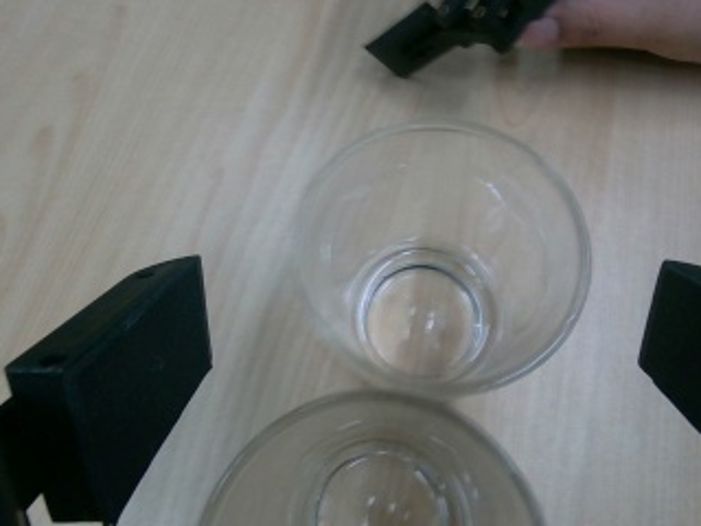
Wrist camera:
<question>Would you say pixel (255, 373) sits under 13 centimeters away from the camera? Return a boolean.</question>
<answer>false</answer>
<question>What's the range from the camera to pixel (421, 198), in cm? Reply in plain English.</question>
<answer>The z-distance from the camera to pixel (421, 198) is 21.4 centimeters.</answer>
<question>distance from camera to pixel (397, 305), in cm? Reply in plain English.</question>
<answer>Pixel (397, 305) appears at a camera distance of 19.7 centimeters.</answer>
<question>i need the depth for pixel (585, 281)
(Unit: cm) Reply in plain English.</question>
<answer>Pixel (585, 281) lies at roughly 19.4 centimeters from the camera.</answer>
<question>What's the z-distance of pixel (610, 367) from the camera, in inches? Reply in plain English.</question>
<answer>From the viewpoint of this photo, pixel (610, 367) is 7.1 inches away.</answer>
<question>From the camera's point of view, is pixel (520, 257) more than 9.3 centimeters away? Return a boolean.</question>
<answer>true</answer>
